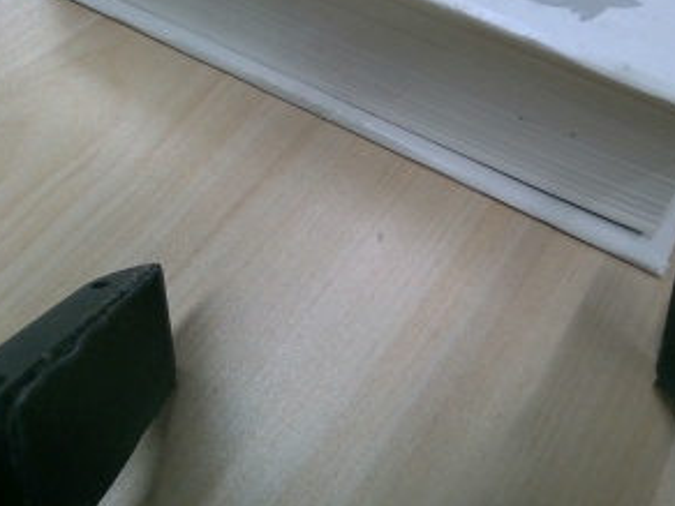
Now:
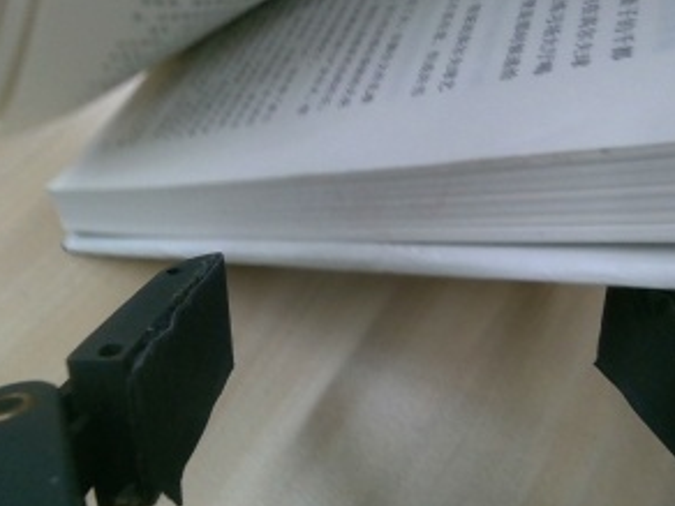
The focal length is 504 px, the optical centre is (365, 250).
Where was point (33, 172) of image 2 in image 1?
out of view
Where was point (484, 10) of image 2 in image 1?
out of view
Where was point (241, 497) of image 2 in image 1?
[226, 190]
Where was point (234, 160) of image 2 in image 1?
out of view
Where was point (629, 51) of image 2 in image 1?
out of view
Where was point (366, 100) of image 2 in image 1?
out of view
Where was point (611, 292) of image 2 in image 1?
on the gripper
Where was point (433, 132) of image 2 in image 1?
out of view
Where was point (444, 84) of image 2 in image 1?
out of view
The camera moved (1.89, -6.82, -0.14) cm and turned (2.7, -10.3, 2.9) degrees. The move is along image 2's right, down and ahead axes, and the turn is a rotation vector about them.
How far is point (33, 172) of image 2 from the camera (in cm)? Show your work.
In image 1: out of view, so can't triangulate
Depth ~ 19.3 cm
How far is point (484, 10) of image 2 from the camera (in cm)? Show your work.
In image 1: out of view, so can't triangulate
Depth ~ 9.6 cm
